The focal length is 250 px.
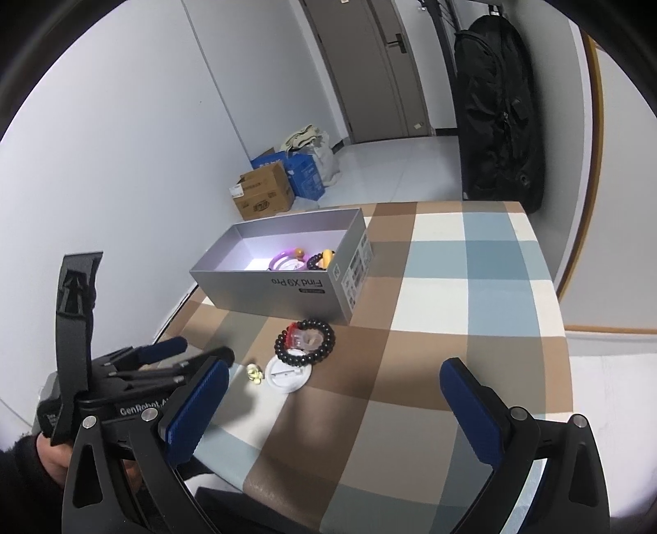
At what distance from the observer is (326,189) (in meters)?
1.57

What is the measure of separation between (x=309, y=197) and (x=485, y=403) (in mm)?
1449

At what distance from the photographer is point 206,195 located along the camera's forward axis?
106.3 cm

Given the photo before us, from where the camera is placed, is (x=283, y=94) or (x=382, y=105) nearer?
(x=283, y=94)

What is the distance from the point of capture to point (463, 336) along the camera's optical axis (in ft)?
0.57

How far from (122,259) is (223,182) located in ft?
2.12

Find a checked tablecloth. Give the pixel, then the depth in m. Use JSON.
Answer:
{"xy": [472, 263], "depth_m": 0.224}

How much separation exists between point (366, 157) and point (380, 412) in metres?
2.06

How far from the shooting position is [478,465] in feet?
0.34

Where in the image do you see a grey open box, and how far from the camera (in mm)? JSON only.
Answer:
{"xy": [283, 287], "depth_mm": 208}

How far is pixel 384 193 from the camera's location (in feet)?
4.31

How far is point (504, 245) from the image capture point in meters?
0.22

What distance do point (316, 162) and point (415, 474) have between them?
5.161 ft

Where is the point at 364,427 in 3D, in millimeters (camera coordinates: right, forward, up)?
(19, 149, -94)

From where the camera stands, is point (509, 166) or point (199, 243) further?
point (199, 243)

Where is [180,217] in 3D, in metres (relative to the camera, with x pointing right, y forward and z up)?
(-0.692, 0.955, 0.305)

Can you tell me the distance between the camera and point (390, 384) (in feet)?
0.55

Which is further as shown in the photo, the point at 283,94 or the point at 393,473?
the point at 283,94

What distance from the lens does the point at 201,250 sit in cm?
108.1

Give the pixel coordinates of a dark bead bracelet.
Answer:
(306, 342)
